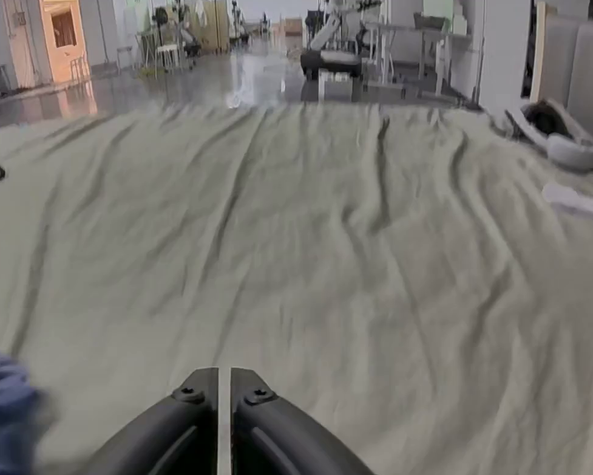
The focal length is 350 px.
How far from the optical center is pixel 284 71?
174.30 inches

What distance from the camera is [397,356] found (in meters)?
0.266

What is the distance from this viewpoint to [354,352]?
26.9 cm

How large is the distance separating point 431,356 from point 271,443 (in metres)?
0.238

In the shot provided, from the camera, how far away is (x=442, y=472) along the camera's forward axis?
0.187 metres

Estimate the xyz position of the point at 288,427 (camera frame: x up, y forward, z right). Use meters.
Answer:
(-0.043, 0.071, 0.000)

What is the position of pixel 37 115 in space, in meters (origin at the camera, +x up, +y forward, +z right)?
(1.635, 3.435, -3.300)

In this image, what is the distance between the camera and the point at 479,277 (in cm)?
34.7

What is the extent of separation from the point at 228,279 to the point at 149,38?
6.629m

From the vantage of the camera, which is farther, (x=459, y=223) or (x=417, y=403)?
(x=459, y=223)

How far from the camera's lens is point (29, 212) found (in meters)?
0.411

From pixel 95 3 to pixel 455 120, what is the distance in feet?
23.142

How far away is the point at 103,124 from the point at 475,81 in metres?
3.453

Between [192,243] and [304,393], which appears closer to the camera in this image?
[304,393]

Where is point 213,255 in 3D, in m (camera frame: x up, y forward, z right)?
(-0.019, 0.357, -0.087)

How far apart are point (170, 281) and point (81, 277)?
0.102 meters

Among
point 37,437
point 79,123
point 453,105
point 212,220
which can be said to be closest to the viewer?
point 37,437

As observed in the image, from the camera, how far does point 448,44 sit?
3332 millimetres

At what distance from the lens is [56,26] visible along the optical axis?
499.0 centimetres

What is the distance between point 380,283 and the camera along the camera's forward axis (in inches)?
13.23

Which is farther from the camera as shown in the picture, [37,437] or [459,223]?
[459,223]

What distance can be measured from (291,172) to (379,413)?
0.386m

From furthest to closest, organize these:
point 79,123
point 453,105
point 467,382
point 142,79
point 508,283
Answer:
point 142,79 → point 453,105 → point 79,123 → point 508,283 → point 467,382
